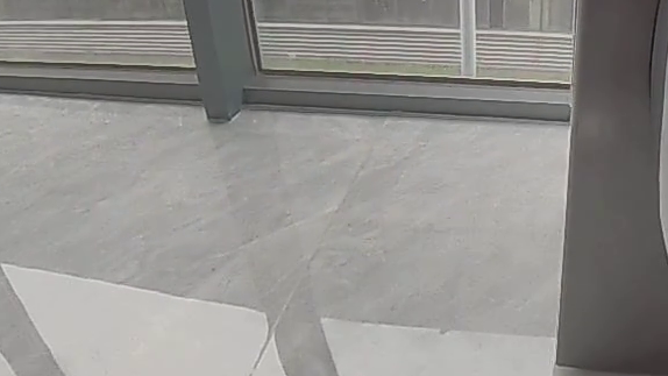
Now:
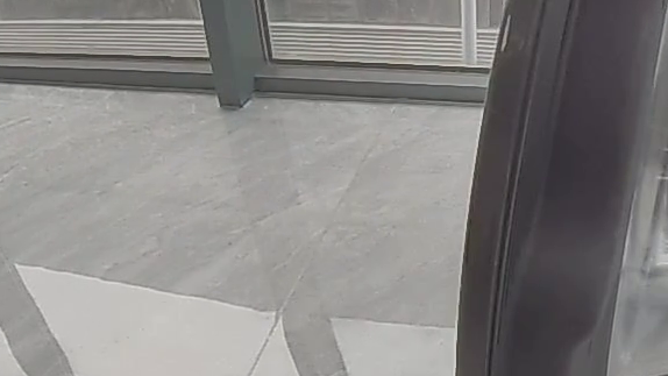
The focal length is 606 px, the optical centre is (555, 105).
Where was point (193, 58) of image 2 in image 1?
[180, 68]
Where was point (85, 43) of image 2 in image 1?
[74, 52]
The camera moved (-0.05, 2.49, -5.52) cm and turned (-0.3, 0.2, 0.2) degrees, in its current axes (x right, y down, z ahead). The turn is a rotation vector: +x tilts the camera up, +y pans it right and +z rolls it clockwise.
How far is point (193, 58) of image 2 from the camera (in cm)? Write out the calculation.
Match in image 1: (180, 68)
Lens distortion: too large to triangulate
Depth ≈ 143.8 cm
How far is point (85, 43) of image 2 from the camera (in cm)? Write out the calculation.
Match in image 1: (74, 52)
Lens distortion: too large to triangulate
Depth ≈ 142.8 cm
